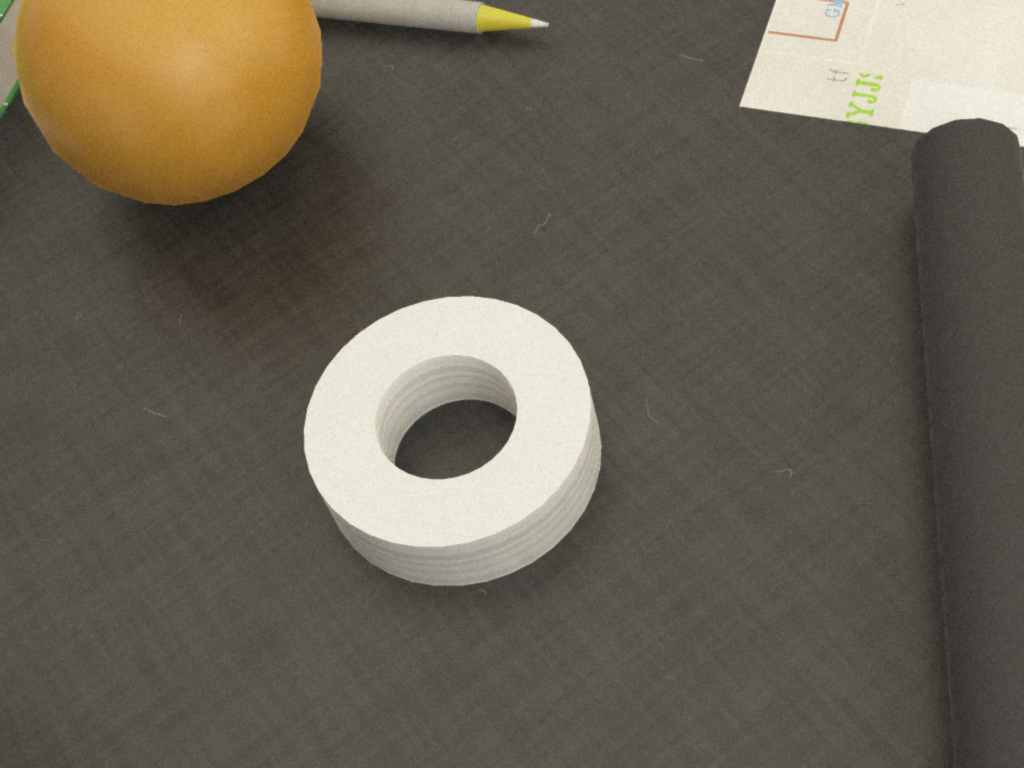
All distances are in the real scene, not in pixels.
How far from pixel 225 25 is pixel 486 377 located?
0.336 feet

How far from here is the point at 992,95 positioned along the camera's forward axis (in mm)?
410

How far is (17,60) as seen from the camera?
0.402m

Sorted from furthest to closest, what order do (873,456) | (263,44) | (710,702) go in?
(263,44)
(873,456)
(710,702)

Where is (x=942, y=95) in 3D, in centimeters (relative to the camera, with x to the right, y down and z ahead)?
(10.7, -7.2, 41.3)

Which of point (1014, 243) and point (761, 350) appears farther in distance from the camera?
point (761, 350)

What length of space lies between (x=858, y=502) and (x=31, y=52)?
21.8cm

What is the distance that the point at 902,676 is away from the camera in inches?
13.18

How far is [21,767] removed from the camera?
35.7cm

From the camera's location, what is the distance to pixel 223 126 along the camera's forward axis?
39.2cm

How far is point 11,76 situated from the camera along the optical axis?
469 millimetres

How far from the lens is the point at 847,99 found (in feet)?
1.369

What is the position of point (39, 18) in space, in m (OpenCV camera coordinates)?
(-0.111, -0.086, 0.390)

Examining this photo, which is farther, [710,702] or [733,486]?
[733,486]

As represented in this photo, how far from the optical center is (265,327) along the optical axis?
41.0 centimetres

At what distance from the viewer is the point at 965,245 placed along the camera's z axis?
1.173 ft

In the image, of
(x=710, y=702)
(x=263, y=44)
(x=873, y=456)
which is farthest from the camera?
(x=263, y=44)

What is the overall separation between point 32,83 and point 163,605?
0.129 meters

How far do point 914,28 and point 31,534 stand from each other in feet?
0.832

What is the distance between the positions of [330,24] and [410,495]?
0.168m

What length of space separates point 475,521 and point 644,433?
5.0 cm

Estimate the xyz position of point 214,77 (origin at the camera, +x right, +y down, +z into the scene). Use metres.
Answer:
(-0.069, -0.071, 0.386)

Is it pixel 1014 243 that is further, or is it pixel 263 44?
pixel 263 44
